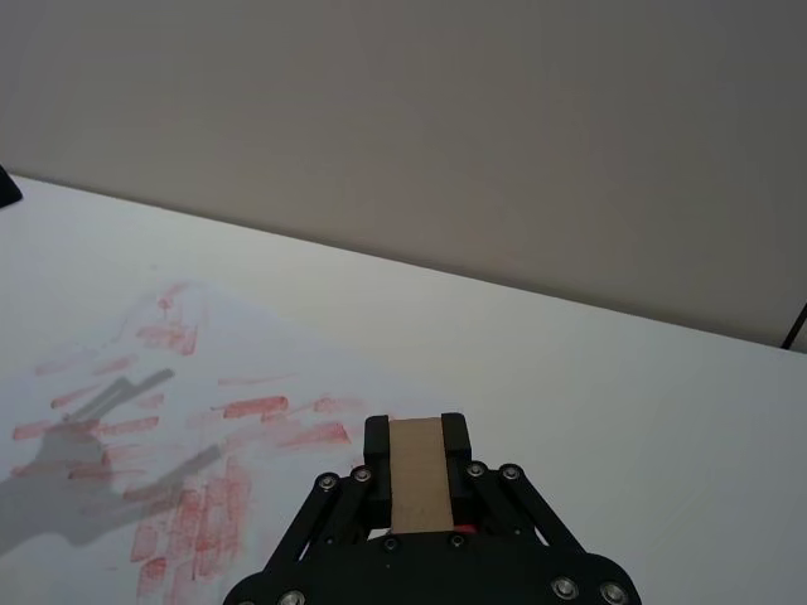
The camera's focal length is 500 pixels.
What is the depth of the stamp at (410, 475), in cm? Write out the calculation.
Physical size ~ 1.6 cm
Edge pixels: (391, 477), (446, 473)
Size in the image = sqrt((446 - 391)**2 + (477 - 473)**2) = 55 px
Depth = focal length * physical size / size in the image = 500 * 1.6 / 55 = 14.5 cm
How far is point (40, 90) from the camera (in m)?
0.547
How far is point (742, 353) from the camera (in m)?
0.342
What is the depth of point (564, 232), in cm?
38.9
